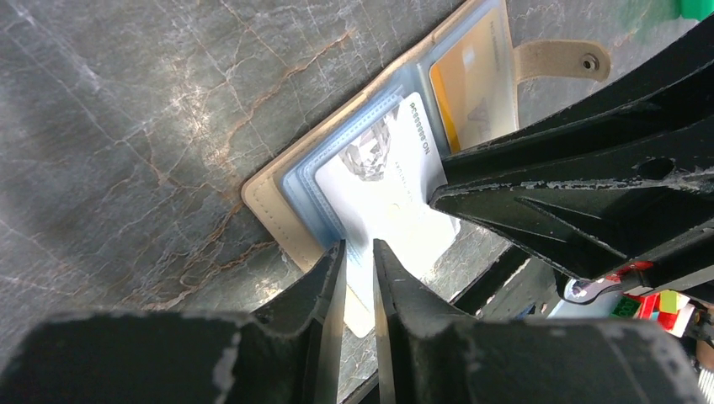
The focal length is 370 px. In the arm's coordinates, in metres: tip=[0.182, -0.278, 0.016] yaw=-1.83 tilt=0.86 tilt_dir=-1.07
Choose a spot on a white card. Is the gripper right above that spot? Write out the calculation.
White card: pixel (378, 180)
Going straight down, the gripper lands at: (352, 245)
Error right in the image: about 0.012 m
Error up in the image: about 0.027 m
Image right, in the arm's axes = (cos(yaw), sin(yaw)) = (cos(-1.83), sin(-1.83)) = (-0.256, -0.967)
Image up, in the arm's axes = (-sin(yaw), cos(yaw)) = (0.967, -0.256)
Move = error right * image right + error up * image up = 0.012 * (-0.256, -0.967) + 0.027 * (0.967, -0.256) = (0.023, -0.019) m
Target = tip + move = (0.182, -0.278) + (0.023, -0.019) = (0.205, -0.297) m
Length of the move = sqrt(0.023^2 + (-0.019)^2) = 0.030 m
Lined up (within 0.02 m)? 0.030 >= 0.02, so no
